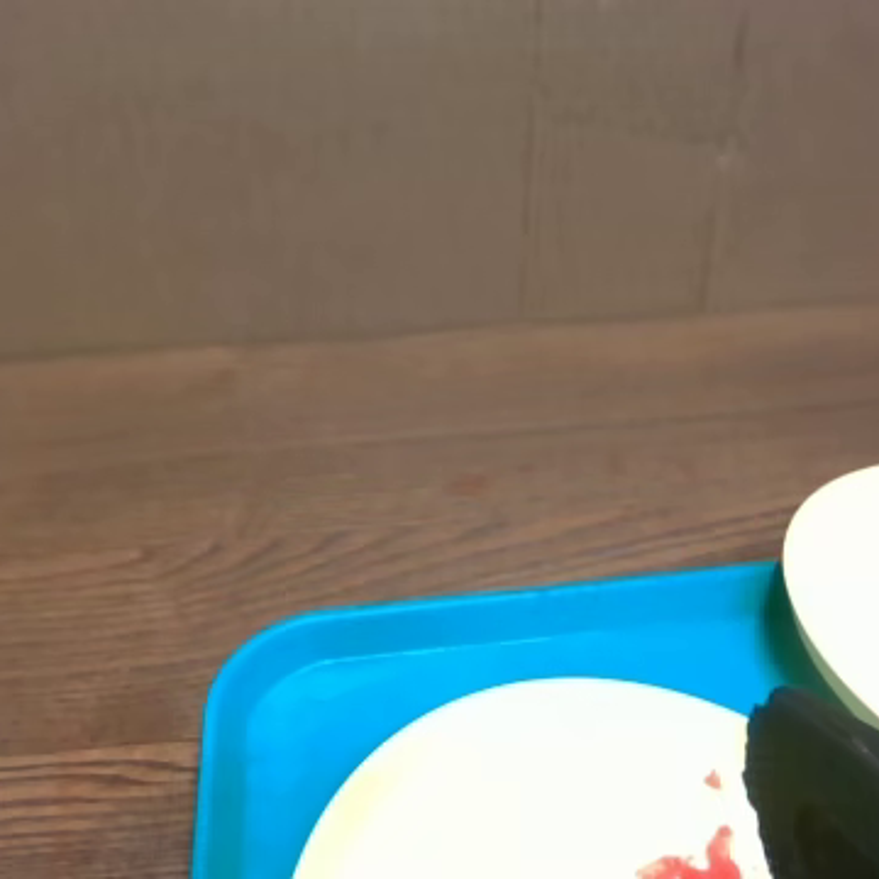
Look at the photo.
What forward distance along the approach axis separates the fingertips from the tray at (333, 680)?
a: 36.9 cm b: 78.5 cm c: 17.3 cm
c

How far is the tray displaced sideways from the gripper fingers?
1.4 cm left

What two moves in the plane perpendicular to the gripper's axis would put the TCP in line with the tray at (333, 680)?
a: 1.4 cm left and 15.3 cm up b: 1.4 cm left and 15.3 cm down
b

